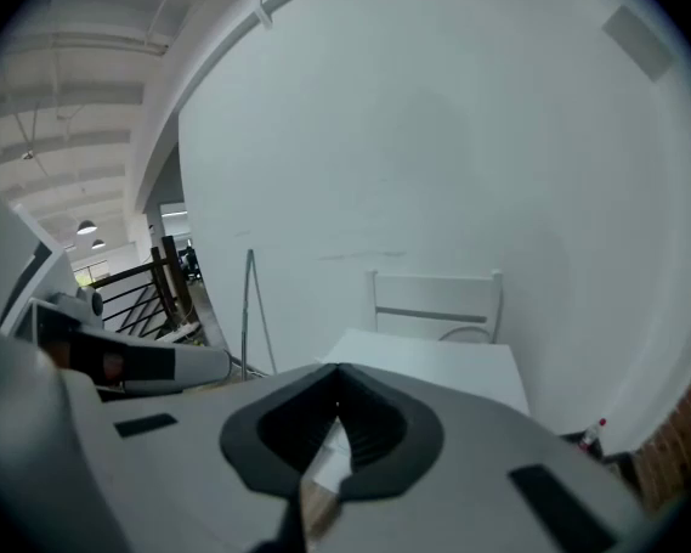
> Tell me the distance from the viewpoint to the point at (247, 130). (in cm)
~56.1 cm
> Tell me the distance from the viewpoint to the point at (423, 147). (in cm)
~36.2 cm
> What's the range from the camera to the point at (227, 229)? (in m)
~0.796 m
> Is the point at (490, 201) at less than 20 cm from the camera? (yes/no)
no
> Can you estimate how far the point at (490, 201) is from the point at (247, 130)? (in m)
~0.866 m
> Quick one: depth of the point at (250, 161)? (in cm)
~60.2 cm
